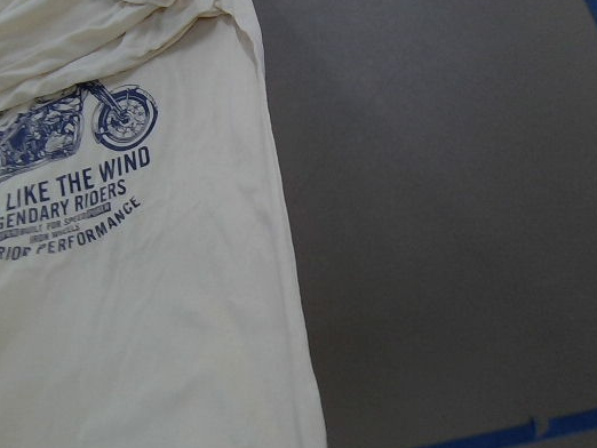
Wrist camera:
the spot at (106, 79) depth value - 39 cm
the spot at (531, 414) distance to camera - 31 cm
measured distance the spot at (532, 180) to the spot at (554, 205) - 2 cm
the spot at (578, 413) camera distance - 31 cm
the spot at (326, 198) depth from viewpoint - 36 cm
